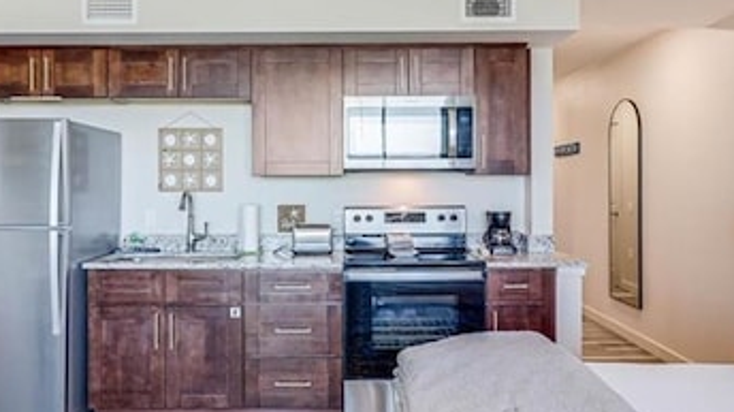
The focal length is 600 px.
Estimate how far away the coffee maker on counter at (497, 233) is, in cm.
380.7
